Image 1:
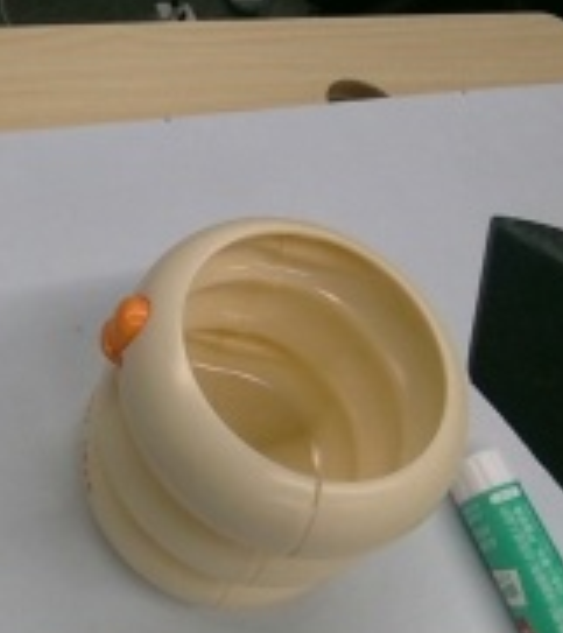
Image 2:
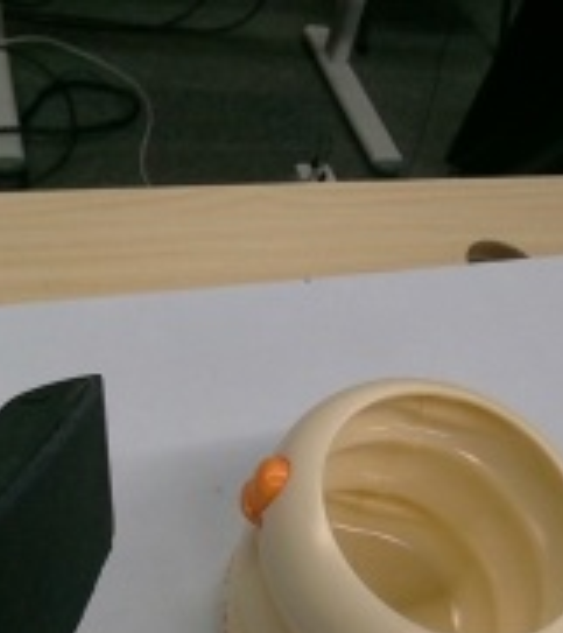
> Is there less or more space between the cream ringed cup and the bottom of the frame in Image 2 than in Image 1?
Less.
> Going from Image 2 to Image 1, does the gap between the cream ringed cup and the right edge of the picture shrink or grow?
Grow.
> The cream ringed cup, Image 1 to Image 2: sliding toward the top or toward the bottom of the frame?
Toward the bottom.
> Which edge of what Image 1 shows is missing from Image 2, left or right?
Right.
